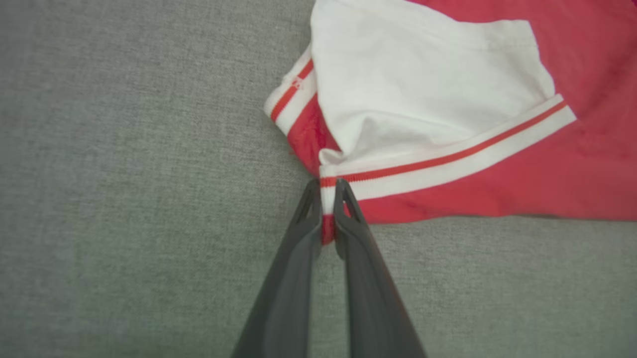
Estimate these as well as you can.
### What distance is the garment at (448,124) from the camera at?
13.0 cm from the camera.

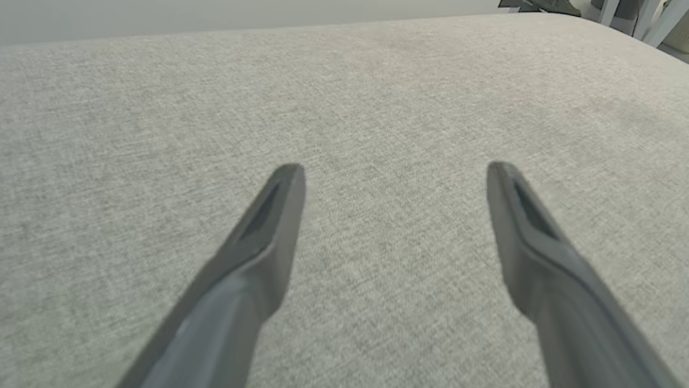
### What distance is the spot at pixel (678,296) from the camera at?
16.4 cm from the camera.

